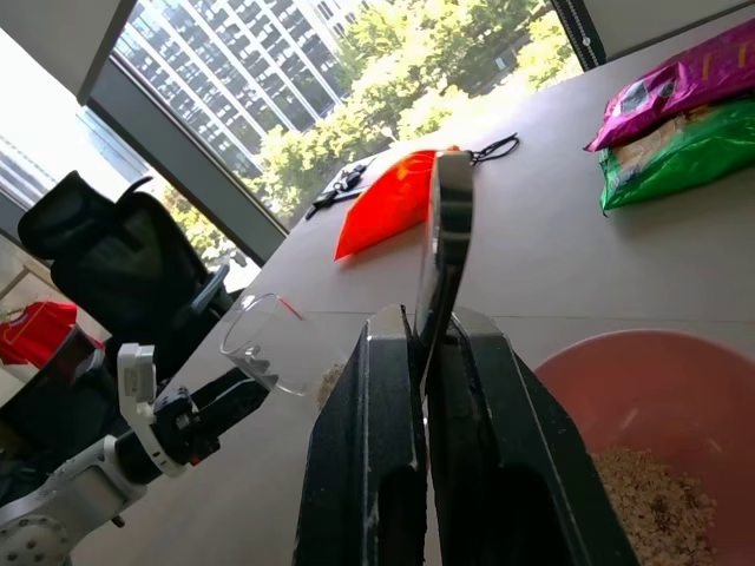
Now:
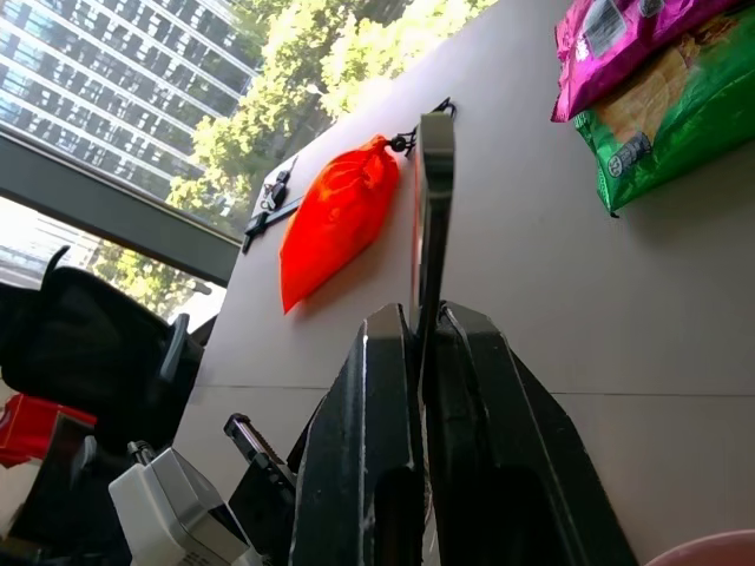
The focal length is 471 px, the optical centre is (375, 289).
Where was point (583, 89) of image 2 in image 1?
[610, 133]
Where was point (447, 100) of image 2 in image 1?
[514, 135]
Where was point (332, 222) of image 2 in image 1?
[399, 196]
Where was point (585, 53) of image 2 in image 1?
[618, 112]
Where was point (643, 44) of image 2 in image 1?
[654, 112]
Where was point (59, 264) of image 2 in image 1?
[139, 189]
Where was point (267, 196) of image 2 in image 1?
[342, 179]
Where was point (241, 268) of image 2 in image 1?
[300, 229]
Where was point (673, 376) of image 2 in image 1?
[612, 308]
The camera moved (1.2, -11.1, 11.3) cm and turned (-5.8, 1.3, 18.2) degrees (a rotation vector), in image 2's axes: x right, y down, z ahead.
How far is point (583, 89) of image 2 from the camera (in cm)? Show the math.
Match in image 1: (610, 133)
Lens distortion: small
Without the rotation = (610, 133) rotated by (5.8, -1.3, -18.2) degrees = (538, 13)
Shift in y = 13 - 89 = -76 px
Pixels from centre = 13 - 289 = -276 px
Depth = (focal length * move down - pixels from centre * move ahead) / shift = (471 * (-11.1) - (-276) * 11.3) / (-76) = (-5228.1 - (-3118.8)) / (-76) = -2109.3 / (-76) = 27.8 cm
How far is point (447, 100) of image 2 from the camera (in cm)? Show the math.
Match in image 1: (514, 135)
Lens distortion: small
Without the rotation = (514, 135) rotated by (5.8, -1.3, -18.2) degrees = (444, 46)
Shift in y = 46 - 100 = -54 px
Pixels from centre = 46 - 289 = -243 px
Depth = (focal length * move down - pixels from centre * move ahead) / shift = (471 * (-11.1) - (-243) * 11.3) / (-54) = (-5228.1 - (-2745.9)) / (-54) = -2482.2 / (-54) = 46.0 cm
